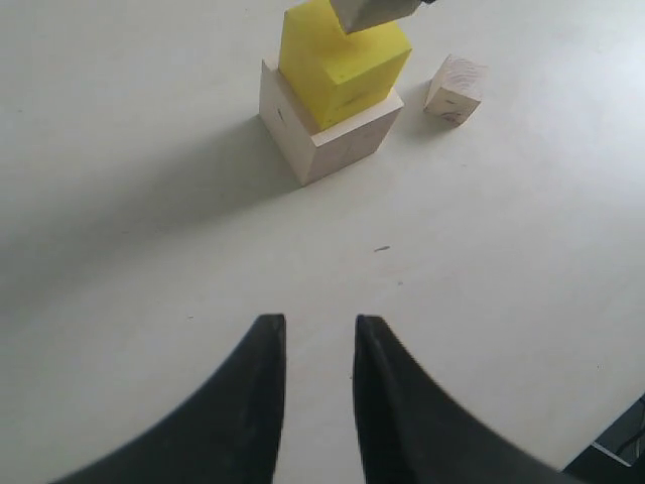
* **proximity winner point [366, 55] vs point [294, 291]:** Point [366, 55].
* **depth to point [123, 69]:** 44.2 cm.
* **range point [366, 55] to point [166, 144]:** 20.0 cm.
